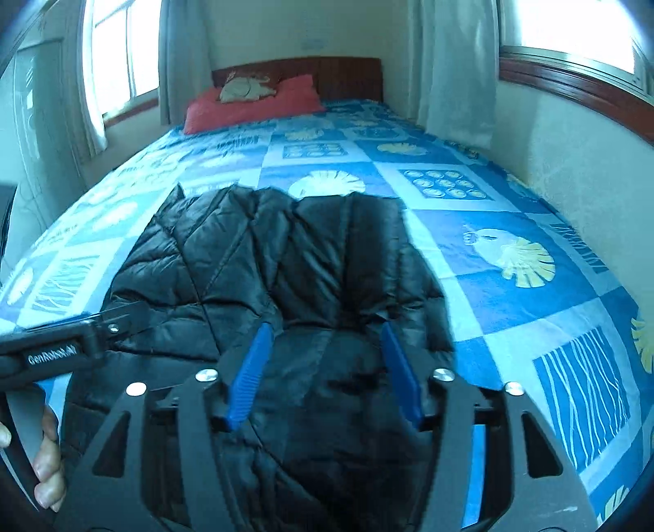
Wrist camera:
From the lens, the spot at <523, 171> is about 17.3 in away.
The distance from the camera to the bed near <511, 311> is 8.8 in.
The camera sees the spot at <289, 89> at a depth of 46.5 in.
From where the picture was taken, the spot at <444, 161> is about 22.1 in away.
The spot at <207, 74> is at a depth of 46.0 in.
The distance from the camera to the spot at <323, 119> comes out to 40.0 in.
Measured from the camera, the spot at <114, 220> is 16.3 in away.
